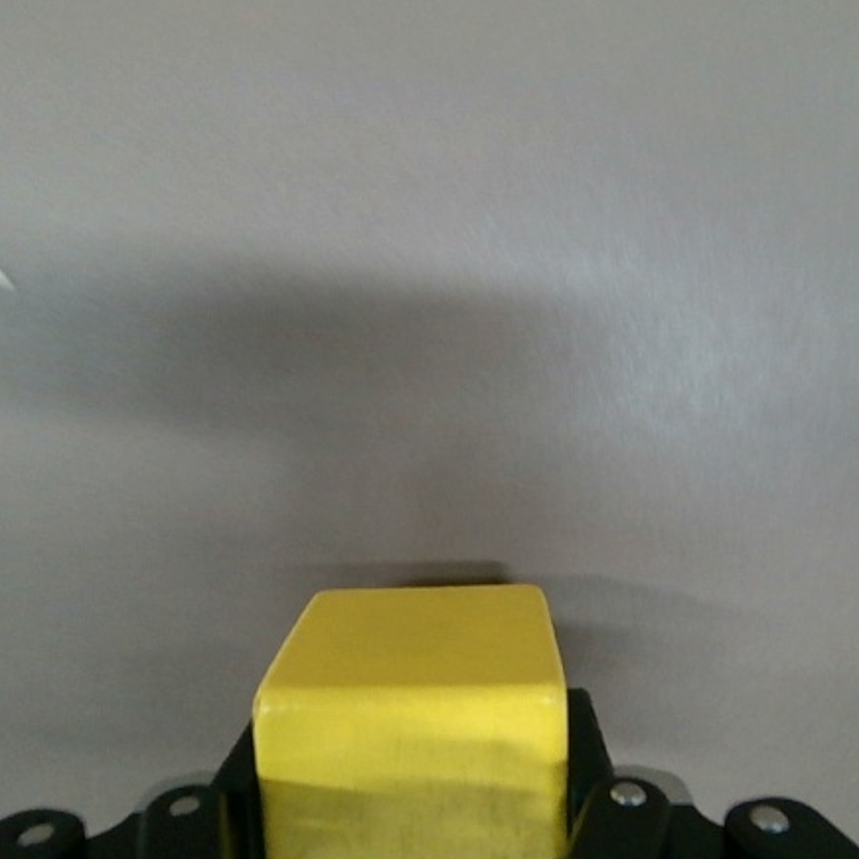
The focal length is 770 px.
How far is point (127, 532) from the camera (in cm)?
18.3
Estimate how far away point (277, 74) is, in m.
0.171
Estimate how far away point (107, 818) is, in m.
0.192
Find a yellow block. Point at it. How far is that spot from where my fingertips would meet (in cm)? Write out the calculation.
Where the fingertips would meet: at (426, 727), depth ≈ 16.4 cm
Yellow block: at (413, 723), depth ≈ 11.7 cm
Forward = object depth - fingertip depth = 11.7 - 16.4 = -4.7 cm
Right of the fingertips ≈ 0.1 cm
Down from the fingertips ≈ -1.8 cm
Straight-line distance = sqrt(forward^2 + right^2 + down^2) = sqrt((-4.7)^2 + 0.1^2 + (-1.8)^2) = 5.0 cm
